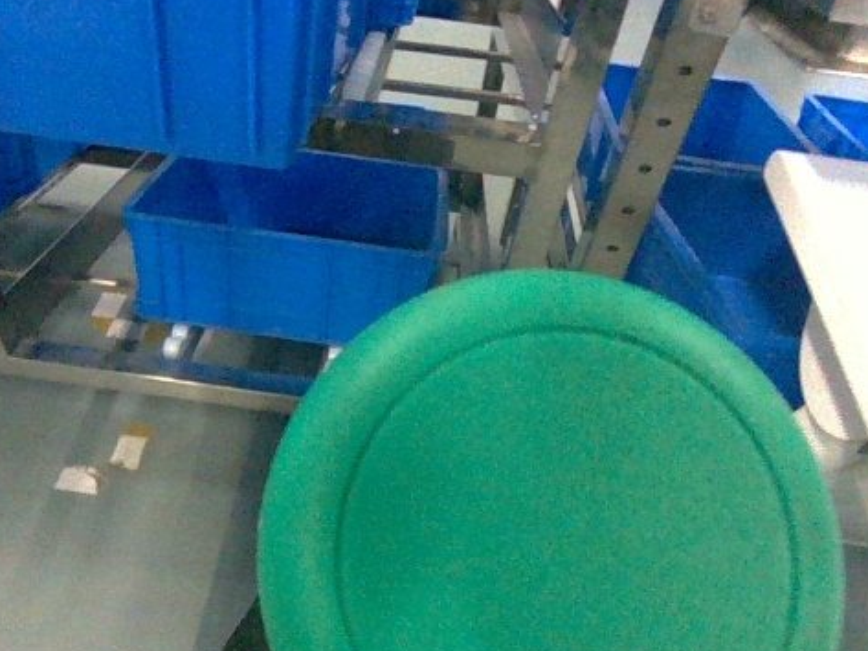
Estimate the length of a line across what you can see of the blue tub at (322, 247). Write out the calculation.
Physical size ≈ 40.6 cm
Opposite edges: (128, 224), (437, 262)
Apparent size = √((437 - 128)² + (262 - 224)²) = 311 px
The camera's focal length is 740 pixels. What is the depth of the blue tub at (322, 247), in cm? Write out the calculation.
Distance = focal length × physical size / apparent size = 740 × 40.6 / 311 = 96.6 cm
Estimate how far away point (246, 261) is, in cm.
97.5
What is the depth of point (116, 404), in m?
1.27
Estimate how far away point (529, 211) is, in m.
0.74
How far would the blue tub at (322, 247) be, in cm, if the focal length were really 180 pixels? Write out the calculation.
Distance = focal length × physical size / apparent size = 180 × 40.6 / 311 = 23.5 cm
